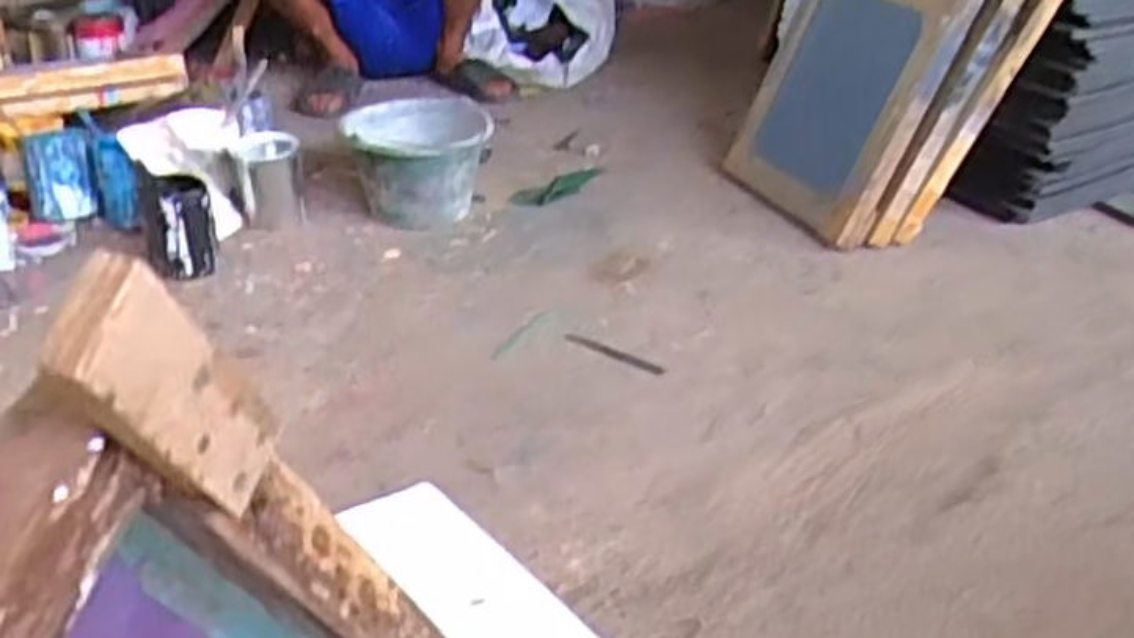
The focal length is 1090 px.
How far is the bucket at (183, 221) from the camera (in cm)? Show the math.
Opposite edges: (178, 176), (178, 280)
Real size ≈ 14.7 cm
Size in the image = 280 - 176 = 104 px
Depth = focal length * real size / size in the image = 1090 * 14.7 / 104 = 154.1 cm
